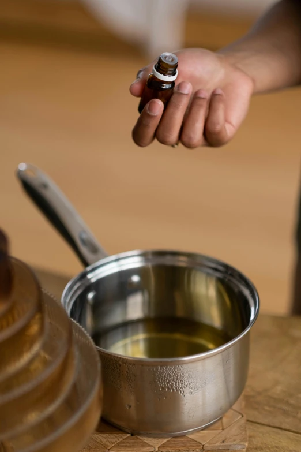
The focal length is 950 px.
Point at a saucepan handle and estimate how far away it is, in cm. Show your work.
Position in the image: (60, 213)
Edge pixels: (20, 163), (97, 260)
Size in pixels = sqrt((97 - 20)^2 + (260 - 163)^2) = 124 px
True size: about 11.7 cm
Depth = focal length * true size / size in pixels = 950 * 11.7 / 124 = 89.6 cm
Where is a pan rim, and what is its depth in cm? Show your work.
Position in the image: (171, 256)
Edge pixels: (64, 289), (259, 303)
Size in pixels = sqrt((259 - 64)^2 + (303 - 289)^2) = 196 px
True size: about 16.4 cm
Depth = focal length * true size / size in pixels = 950 * 16.4 / 196 = 79.5 cm
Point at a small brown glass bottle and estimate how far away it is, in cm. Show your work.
Position in the image: (161, 80)
Edge pixels: (140, 112), (173, 53)
Size in pixels = sqrt((173 - 140)^2 + (112 - 53)^2) = 68 px
True size: about 5.6 cm
Depth = focal length * true size / size in pixels = 950 * 5.6 / 68 = 78.2 cm
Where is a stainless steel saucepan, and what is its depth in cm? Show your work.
Position in the image: (155, 325)
Edge pixels: (24, 163), (225, 410)
Size in pixels = sqrt((225 - 24)^2 + (410 - 163)^2) = 318 px
True size: about 27.1 cm
Depth = focal length * true size / size in pixels = 950 * 27.1 / 318 = 81.0 cm
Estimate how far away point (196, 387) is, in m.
0.694
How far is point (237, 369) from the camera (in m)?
0.720
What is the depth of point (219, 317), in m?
0.817
